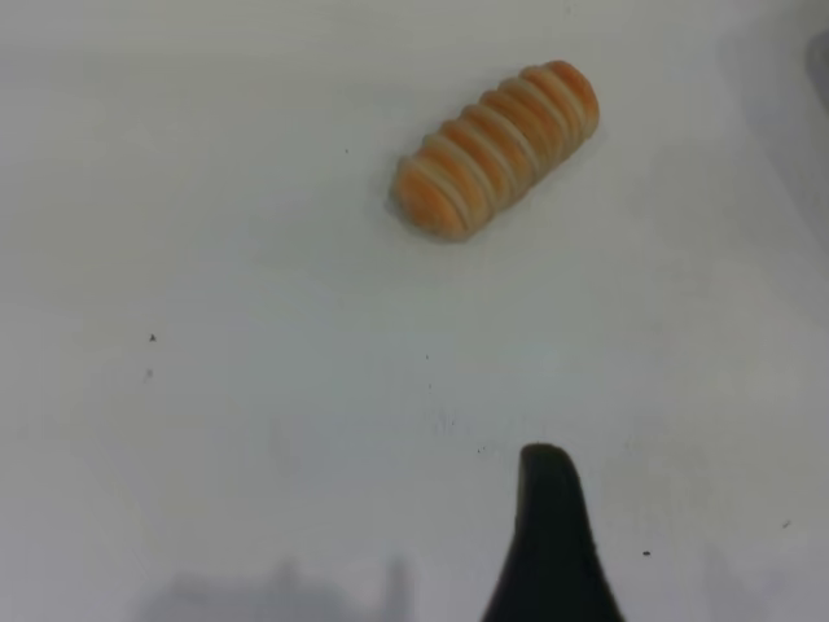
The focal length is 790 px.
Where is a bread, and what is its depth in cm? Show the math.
Pixel: (499, 150)
Edges: (405, 218), (589, 80)
Span in the image = √((589 - 405)² + (218 - 80)²) = 230 px
Real span ≈ 14.5 cm
Distance from the camera = focal length × real span / span in the image = 790 × 14.5 / 230 = 49.8 cm
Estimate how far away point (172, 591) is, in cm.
39.8
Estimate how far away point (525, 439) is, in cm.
45.0
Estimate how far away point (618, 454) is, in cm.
45.5
